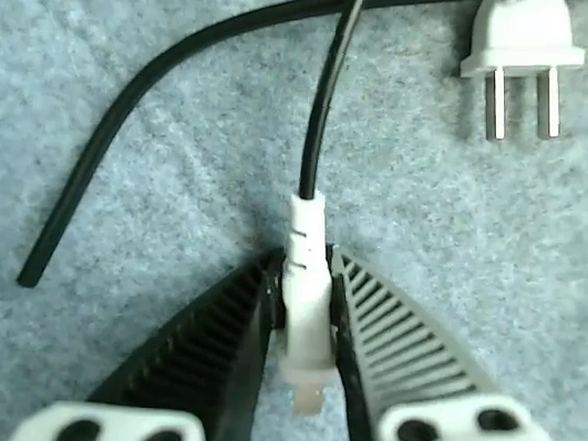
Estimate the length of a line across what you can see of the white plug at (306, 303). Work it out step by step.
Real size: about 1.0 cm
Edge pixels: (285, 304), (329, 302)
Size in the image = sqrt((329 - 285)^2 + (304 - 302)^2) = 44 px
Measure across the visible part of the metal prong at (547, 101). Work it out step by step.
Real size: about 1.6 cm
Edge pixels: (547, 70), (549, 138)
Size in the image = sqrt((549 - 547)^2 + (138 - 70)^2) = 68 px
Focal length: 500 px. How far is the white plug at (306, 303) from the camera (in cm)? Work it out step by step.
Distance = focal length * real size / size in the image = 500 * 1.0 / 44 = 11.4 cm
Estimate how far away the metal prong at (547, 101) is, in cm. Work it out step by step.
Distance = focal length * real size / size in the image = 500 * 1.6 / 68 = 11.8 cm
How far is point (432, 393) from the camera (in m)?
0.082
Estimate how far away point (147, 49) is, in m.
0.113
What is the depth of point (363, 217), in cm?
12.8
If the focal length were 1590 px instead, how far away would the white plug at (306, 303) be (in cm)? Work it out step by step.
Distance = focal length * real size / size in the image = 1590 * 1.0 / 44 = 36.1 cm
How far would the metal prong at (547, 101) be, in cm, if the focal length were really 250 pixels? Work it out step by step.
Distance = focal length * real size / size in the image = 250 * 1.6 / 68 = 5.9 cm
